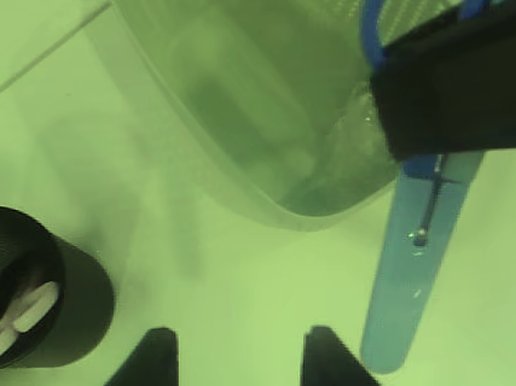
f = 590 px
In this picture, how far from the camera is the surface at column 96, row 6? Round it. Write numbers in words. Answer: forty-five centimetres
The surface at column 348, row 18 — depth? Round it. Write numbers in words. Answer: forty-three centimetres
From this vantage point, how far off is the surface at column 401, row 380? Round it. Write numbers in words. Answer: thirty-seven centimetres
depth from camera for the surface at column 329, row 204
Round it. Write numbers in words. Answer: thirty-eight centimetres
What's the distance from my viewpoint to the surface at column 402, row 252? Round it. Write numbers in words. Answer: seventeen centimetres
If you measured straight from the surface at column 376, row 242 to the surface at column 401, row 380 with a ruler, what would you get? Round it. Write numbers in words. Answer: nine centimetres
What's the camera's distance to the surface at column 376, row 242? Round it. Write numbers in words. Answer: forty centimetres
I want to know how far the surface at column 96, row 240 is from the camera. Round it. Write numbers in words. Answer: forty centimetres
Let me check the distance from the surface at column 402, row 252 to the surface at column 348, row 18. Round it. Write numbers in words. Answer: twenty-nine centimetres
